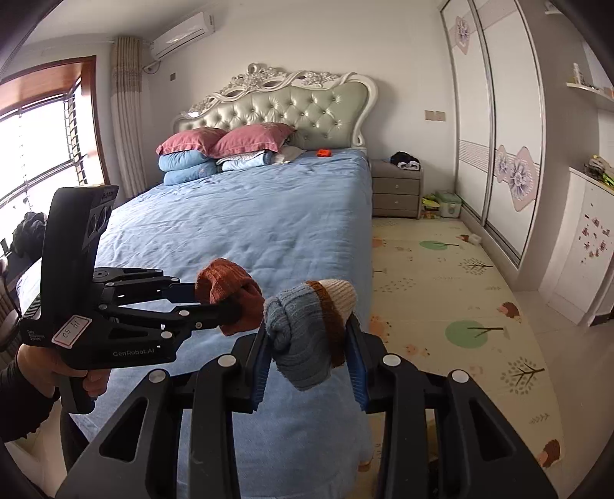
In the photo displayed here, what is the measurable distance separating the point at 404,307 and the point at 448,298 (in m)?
0.244

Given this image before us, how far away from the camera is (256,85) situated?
169.3cm

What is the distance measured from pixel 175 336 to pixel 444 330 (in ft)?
3.223

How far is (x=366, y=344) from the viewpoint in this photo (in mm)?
90

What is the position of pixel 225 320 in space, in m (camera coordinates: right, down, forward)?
(-0.061, 0.047, 0.167)

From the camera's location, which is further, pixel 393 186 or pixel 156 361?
pixel 393 186

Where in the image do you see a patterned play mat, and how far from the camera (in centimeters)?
(453, 292), 99.4 centimeters

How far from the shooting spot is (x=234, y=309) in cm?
17.3

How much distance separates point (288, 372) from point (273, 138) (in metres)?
1.687

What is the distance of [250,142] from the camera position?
1.549m

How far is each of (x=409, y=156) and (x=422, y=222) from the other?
1.751ft

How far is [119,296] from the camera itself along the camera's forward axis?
148 mm

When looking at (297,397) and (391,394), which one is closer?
(391,394)

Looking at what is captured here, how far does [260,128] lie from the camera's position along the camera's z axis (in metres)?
1.552

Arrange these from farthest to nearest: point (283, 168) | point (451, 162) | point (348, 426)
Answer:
point (451, 162) > point (283, 168) > point (348, 426)

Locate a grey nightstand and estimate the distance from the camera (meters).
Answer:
[397, 188], 1.655 meters

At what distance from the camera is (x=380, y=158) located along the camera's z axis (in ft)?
6.221

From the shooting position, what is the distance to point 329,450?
0.164 metres

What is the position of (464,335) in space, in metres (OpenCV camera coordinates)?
(0.650, 0.317, 0.766)
